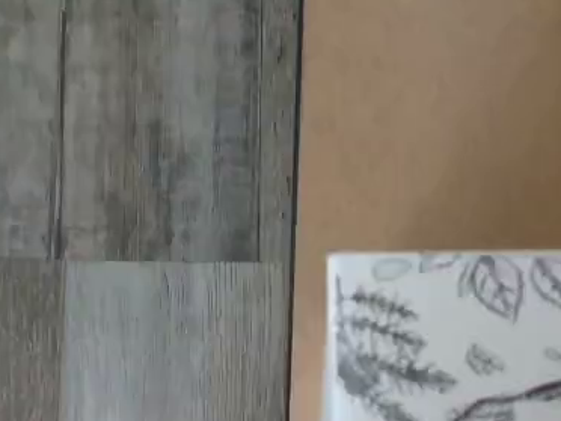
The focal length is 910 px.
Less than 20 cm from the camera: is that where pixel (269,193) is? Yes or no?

no

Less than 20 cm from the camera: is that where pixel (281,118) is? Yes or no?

no

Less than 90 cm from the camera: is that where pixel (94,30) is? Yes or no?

yes

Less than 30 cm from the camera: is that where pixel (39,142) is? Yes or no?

no

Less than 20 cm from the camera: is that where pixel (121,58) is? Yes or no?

no

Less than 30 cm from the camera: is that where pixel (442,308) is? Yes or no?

yes

